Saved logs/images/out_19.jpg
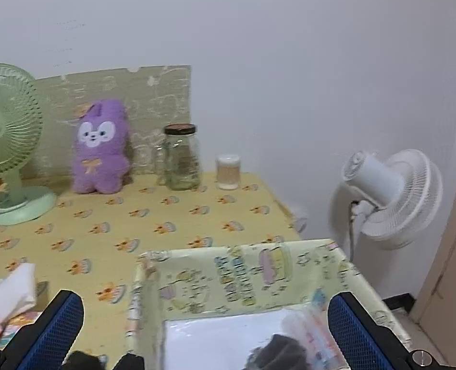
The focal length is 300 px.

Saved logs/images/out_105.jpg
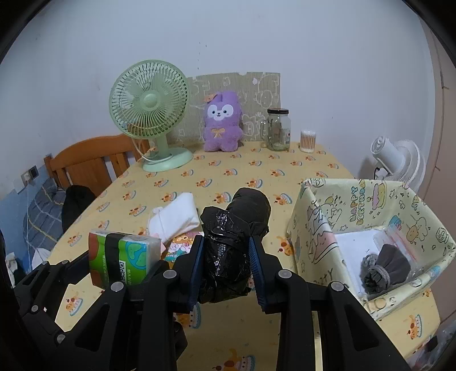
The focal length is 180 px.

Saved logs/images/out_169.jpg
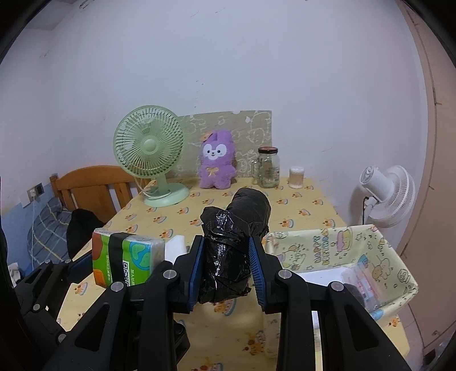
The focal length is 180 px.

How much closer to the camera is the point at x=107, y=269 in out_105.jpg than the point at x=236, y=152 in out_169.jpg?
592 millimetres.

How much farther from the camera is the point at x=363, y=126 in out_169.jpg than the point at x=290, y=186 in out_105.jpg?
208 millimetres.

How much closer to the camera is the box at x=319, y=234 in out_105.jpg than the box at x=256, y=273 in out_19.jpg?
153 millimetres.

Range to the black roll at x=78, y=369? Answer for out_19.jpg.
~198 millimetres.

